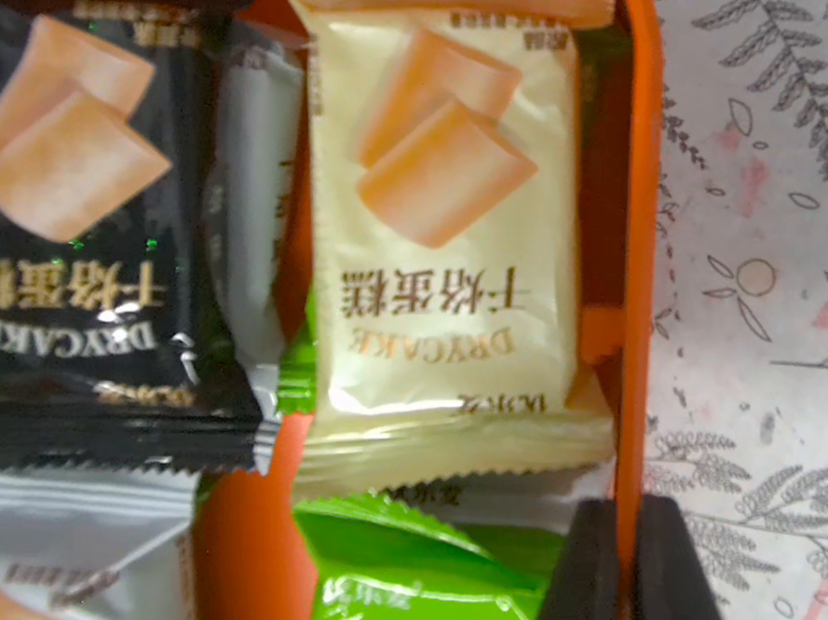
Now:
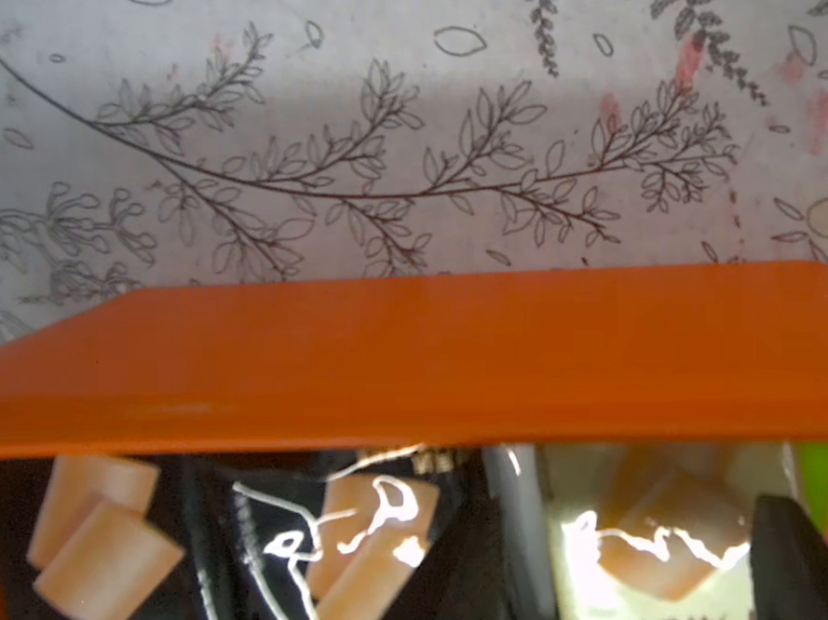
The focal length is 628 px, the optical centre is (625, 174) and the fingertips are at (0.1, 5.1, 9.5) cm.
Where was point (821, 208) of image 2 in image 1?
[750, 268]
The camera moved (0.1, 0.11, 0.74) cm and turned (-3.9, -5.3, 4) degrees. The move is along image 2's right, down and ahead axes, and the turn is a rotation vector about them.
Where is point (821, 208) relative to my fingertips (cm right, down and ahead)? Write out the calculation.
In image 1: (750, 268)
Lens distortion: small
Without the rotation = (750, 268) rotated by (3.9, 5.3, -4) degrees = (815, 215)
Disparity in y = 215 - 208 = 7 px, too small to triangulate
Estimated depth ≈ 12.9 cm
Right of the camera = (x - centre x) × depth / focal length = (821 - 625) × 12.9 / 628 = 4.0 cm
Down from the camera = (y - centre y) × depth / focal length = (208 - 174) × 12.9 / 628 = 0.7 cm
Offset = (right, down, depth) - fingertips = (4.0, 0.7, 12.9) - (0.1, 5.1, 9.5) = (3.9, -4.4, 3.4) cm
Between the fingers? no
